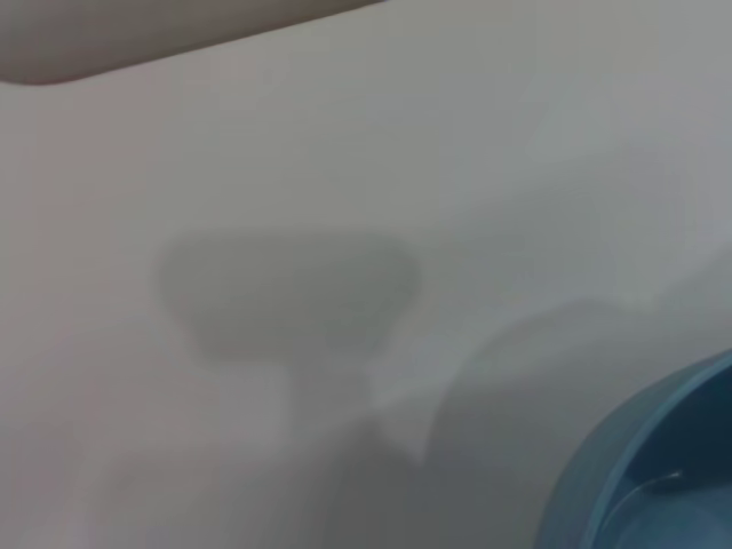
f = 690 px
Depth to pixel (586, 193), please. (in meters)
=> The camera is 0.308 m from pixel (586, 193).
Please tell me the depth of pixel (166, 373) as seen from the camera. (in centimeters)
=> I'd estimate 26.0 cm.
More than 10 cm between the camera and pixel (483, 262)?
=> Yes.
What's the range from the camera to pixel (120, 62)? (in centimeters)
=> Around 35.2 cm.
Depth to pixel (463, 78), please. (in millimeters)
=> Approximately 333 mm.
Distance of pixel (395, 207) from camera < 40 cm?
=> Yes.
